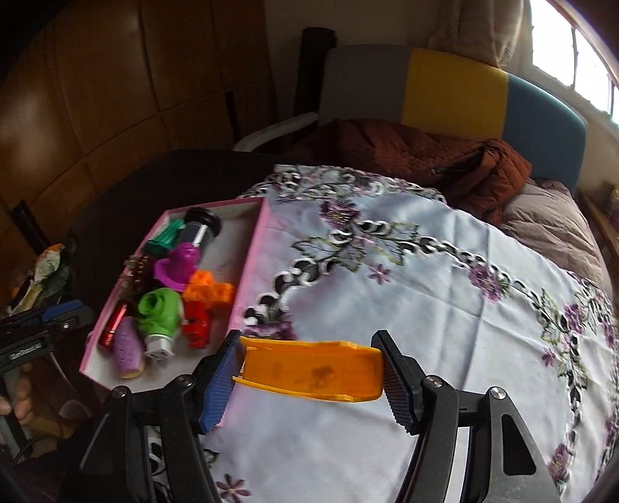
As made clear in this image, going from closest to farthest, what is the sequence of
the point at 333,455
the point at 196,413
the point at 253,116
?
1. the point at 196,413
2. the point at 333,455
3. the point at 253,116

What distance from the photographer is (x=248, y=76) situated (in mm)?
980

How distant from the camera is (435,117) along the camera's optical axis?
625 mm

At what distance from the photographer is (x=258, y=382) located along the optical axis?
0.10 meters

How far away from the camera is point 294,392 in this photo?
0.291ft

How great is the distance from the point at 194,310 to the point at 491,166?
2.243 feet

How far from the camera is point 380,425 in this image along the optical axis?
6.38 inches

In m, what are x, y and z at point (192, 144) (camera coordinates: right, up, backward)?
(-0.566, 0.621, -0.948)

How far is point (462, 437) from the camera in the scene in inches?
5.56

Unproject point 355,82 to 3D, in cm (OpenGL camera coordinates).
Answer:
(19.1, 75.2, -71.8)

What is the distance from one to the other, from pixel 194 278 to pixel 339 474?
0.805 ft

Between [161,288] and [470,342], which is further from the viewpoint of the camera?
[161,288]

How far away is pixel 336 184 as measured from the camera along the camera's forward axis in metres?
0.39

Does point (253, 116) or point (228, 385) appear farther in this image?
point (253, 116)

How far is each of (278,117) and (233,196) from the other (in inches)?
49.39

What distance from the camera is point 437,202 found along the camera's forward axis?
14.30 inches

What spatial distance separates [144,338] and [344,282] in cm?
22.2

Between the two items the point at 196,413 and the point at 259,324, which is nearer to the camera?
the point at 196,413

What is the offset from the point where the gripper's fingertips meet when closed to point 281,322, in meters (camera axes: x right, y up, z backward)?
(-0.028, -0.016, -0.108)

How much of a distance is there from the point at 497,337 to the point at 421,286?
0.12 m

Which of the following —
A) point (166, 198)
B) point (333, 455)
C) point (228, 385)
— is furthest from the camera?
point (166, 198)

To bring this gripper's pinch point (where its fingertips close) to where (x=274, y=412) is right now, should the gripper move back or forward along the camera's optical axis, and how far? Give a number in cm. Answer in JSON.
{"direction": "forward", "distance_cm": 4.4}

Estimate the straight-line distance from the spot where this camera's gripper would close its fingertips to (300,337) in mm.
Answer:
95

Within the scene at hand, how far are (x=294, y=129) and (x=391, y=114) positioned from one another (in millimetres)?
388

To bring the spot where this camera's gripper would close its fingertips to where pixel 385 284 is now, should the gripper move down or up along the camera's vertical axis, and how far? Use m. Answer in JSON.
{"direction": "up", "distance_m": 0.022}

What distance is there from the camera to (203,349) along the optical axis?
0.21m

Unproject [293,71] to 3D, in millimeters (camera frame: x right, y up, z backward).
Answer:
(-88, 1175, -1039)
